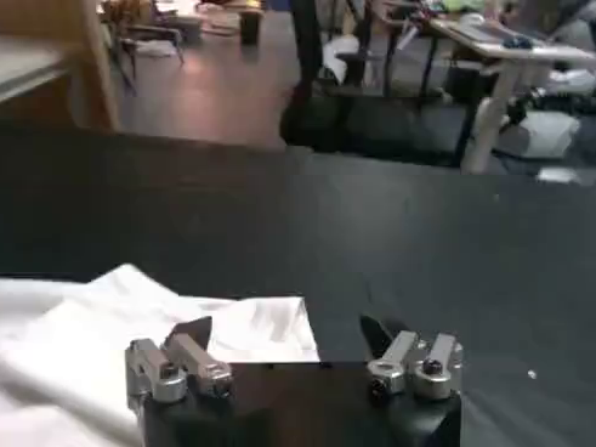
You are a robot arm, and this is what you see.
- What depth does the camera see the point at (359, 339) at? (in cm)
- 31.9 centimetres from the camera.
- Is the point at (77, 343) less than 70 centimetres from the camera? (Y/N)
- Y.
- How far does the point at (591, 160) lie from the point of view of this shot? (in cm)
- Roughly 252.7 centimetres from the viewpoint.
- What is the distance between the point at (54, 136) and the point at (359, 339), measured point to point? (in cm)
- I get 55.6 centimetres.
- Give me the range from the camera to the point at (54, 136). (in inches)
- The camera is 23.2 inches from the point at (54, 136).
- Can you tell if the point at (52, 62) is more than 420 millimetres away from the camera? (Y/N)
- Y.
